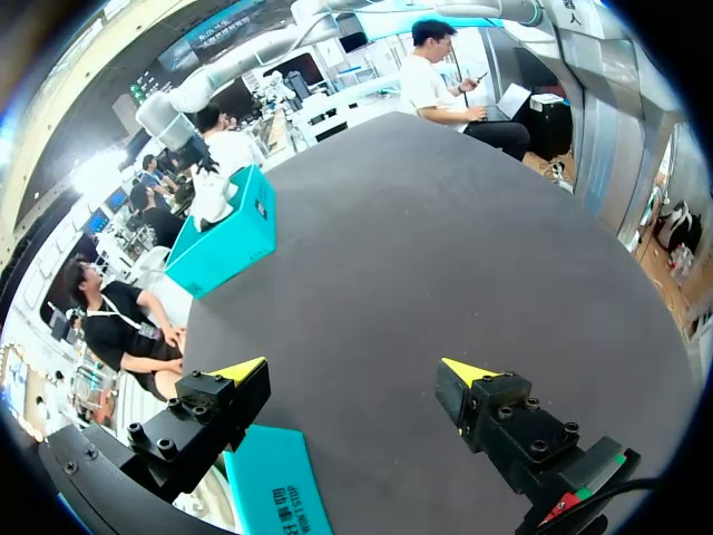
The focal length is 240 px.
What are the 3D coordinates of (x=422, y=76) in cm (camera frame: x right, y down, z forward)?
(35.1, -100.5, 85.6)

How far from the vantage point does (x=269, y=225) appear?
58.0cm

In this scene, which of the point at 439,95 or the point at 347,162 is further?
the point at 439,95

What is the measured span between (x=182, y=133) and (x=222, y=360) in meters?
0.599

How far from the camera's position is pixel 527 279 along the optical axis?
0.282 m

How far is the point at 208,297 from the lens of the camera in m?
0.557

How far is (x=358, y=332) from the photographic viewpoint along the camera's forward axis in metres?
0.342

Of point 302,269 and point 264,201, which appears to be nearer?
point 302,269

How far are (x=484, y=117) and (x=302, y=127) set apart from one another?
4.880 ft

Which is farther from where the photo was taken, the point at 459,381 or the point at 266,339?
the point at 266,339

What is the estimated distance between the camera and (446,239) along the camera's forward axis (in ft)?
1.259

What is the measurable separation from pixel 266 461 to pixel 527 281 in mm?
412

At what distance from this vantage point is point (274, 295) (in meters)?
0.458

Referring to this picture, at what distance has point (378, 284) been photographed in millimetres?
381

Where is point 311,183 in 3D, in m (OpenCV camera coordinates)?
(-0.137, -0.286, 0.711)

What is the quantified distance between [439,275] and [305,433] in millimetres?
307

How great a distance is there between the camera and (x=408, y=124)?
77.1 cm

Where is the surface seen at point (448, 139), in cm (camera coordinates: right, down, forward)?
(28.6, -40.3, 59.3)

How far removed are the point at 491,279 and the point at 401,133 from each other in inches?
26.15

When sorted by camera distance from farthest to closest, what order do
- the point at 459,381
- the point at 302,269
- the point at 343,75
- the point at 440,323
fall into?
1. the point at 343,75
2. the point at 302,269
3. the point at 440,323
4. the point at 459,381

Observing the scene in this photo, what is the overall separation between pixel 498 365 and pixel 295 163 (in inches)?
38.77

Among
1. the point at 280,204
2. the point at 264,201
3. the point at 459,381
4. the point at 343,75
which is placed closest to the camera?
the point at 459,381

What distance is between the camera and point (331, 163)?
0.758 meters
